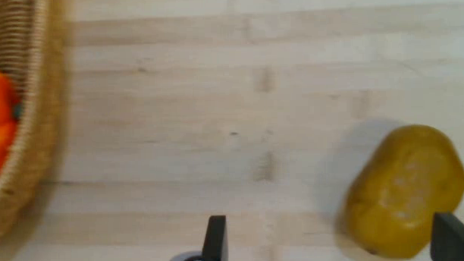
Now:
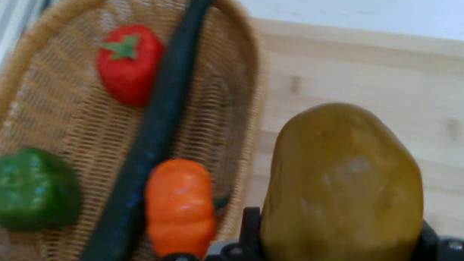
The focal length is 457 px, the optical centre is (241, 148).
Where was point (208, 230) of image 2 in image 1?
[9, 136]
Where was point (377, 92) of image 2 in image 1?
out of view
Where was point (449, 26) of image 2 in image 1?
out of view
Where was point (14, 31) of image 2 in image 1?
out of view
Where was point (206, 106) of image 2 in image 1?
[4, 8]
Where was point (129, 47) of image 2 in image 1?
out of view
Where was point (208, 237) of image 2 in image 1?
[10, 145]
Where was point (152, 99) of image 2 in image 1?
out of view
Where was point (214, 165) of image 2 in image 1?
[27, 71]
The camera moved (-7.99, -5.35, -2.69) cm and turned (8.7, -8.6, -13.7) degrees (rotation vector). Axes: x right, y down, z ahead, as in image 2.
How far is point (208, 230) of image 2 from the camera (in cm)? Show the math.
Same point in image 1: (9, 136)
Lens distortion: small
Without the rotation = (9, 136) rotated by (-8.7, 8.6, 13.7) degrees = (90, 160)
Disparity in x = 90 − 208 = -118 px
Pixels from centre = 90 − 241 = -151 px
Depth = (focal length × move right − pixels from centre × move ahead) / disparity = (457 × (-7.99) − (-151) × (-2.69)) / (-118) = (-3651.43 − 406.19) / (-118) = -4057.62 / (-118) = 34.4 cm
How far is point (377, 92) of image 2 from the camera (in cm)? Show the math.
Same point in image 1: out of view, so can't triangulate
Depth ≈ 45.5 cm
